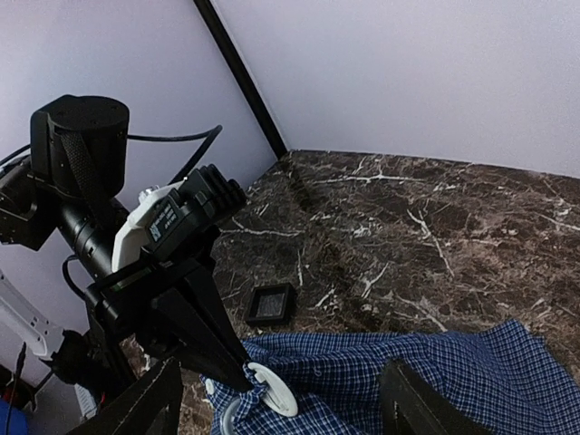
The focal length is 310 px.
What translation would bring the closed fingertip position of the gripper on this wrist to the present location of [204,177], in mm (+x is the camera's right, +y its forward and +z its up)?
(-34, 37, 69)

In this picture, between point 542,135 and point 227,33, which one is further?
point 227,33

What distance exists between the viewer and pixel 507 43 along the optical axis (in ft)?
1.16

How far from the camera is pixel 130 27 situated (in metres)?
0.60

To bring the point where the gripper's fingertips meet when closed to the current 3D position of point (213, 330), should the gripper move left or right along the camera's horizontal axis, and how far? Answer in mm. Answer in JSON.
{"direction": "left", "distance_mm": 41}

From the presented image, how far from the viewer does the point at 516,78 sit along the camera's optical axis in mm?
379

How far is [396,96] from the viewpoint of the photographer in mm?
577

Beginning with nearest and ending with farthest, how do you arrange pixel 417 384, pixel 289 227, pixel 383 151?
1. pixel 417 384
2. pixel 289 227
3. pixel 383 151

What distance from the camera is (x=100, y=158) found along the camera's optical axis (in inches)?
6.84

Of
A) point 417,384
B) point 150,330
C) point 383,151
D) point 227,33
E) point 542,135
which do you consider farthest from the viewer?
point 227,33

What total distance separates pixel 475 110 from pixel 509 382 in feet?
1.51

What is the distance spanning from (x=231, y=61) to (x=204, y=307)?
802 millimetres

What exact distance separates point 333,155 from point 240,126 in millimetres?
283

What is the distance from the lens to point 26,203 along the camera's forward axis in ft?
0.61

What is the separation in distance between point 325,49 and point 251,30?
0.23m

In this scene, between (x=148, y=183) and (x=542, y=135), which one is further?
(x=148, y=183)

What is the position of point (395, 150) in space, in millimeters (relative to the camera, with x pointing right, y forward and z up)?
(261, 671, 154)

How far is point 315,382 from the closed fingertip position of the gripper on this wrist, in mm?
109

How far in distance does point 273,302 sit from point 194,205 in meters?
0.39

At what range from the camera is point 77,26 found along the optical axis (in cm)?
51.3

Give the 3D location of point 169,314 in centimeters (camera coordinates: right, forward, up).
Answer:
(-6.2, 15.7, -5.3)

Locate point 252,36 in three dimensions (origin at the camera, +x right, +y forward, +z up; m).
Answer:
(-0.078, 0.723, 0.479)

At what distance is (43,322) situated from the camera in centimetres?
37.7

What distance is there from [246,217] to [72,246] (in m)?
0.54

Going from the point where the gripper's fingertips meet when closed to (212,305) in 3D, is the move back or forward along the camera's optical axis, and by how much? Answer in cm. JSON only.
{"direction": "forward", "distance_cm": 8.7}

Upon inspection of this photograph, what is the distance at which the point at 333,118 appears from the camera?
737 mm

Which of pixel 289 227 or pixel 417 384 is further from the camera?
pixel 289 227
